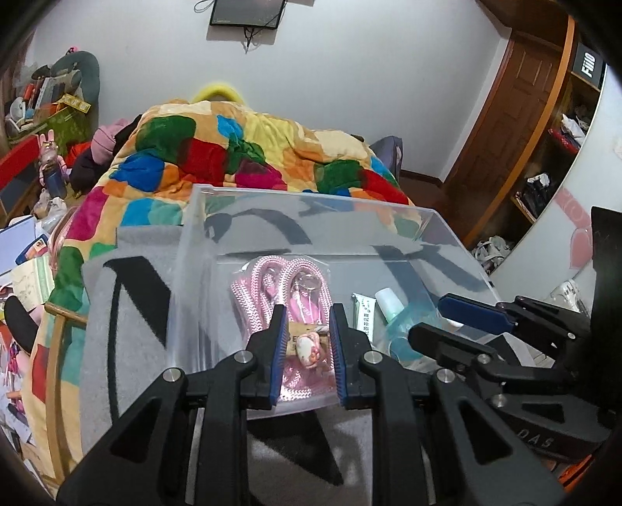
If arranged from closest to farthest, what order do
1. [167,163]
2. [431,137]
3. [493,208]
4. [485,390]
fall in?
[485,390] < [167,163] < [493,208] < [431,137]

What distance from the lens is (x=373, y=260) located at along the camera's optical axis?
0.897 feet

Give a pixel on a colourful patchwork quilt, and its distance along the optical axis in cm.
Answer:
(241, 152), 61.7 cm

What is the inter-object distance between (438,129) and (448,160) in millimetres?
438

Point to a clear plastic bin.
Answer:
(202,249)

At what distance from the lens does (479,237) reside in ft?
4.198

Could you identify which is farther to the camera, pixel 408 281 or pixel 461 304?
pixel 408 281

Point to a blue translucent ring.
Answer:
(400, 339)

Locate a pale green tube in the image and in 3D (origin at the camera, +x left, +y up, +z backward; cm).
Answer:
(388,304), at (-7.3, -4.9, -21.4)

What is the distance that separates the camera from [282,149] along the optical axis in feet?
2.324

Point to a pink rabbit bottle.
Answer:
(52, 164)

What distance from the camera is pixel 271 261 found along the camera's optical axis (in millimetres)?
192

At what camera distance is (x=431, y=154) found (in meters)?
1.979

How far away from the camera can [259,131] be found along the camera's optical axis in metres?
0.666

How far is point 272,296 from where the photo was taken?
0.175m

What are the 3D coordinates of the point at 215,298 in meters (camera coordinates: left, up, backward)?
(0.080, -0.039, -0.188)

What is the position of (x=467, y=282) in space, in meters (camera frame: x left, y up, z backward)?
(-0.162, -0.032, -0.208)

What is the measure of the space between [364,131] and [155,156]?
162.0 centimetres

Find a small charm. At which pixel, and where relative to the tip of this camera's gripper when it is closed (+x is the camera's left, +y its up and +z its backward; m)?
(310,350), offset (0.000, -0.022, 0.001)

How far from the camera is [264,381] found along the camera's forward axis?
70mm

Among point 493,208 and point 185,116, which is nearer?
point 185,116

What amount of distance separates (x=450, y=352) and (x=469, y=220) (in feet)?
7.533

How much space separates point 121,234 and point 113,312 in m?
0.249
